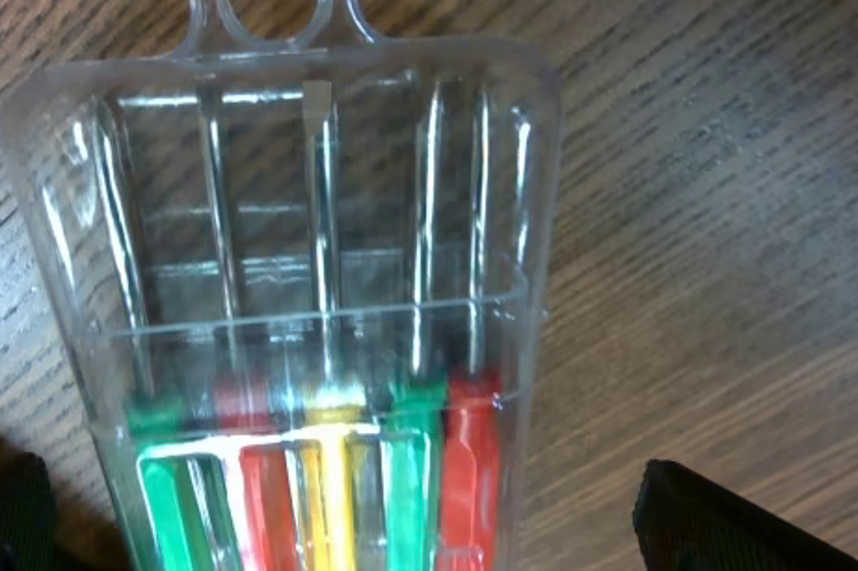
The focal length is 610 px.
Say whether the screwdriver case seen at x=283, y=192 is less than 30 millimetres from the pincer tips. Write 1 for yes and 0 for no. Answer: 0
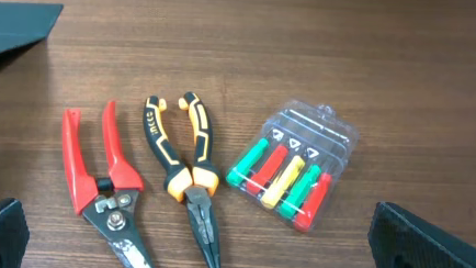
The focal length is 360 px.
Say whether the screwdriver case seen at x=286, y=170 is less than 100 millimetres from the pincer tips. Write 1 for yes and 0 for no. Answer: 0
